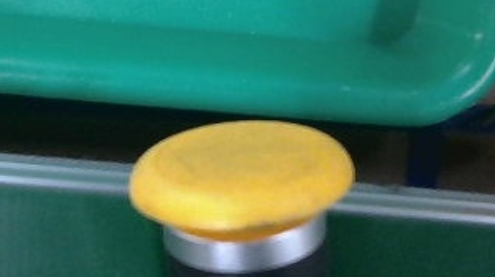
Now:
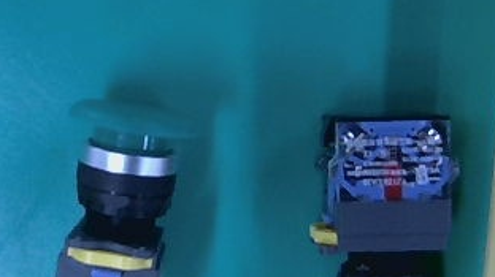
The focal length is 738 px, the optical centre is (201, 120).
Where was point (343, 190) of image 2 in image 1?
out of view
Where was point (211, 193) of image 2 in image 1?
out of view
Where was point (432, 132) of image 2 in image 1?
out of view
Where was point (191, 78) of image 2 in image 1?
out of view
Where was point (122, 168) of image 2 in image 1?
out of view
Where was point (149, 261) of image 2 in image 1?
out of view
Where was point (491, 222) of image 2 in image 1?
out of view
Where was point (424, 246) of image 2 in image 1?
out of view
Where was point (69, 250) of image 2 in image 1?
out of view
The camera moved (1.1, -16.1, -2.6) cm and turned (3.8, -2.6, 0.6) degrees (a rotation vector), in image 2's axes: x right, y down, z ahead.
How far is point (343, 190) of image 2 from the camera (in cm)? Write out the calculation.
In image 1: out of view, so can't triangulate
Estimated depth: about 21.3 cm
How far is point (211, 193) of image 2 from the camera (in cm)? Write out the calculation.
In image 1: out of view, so can't triangulate
Estimated depth: about 24.0 cm
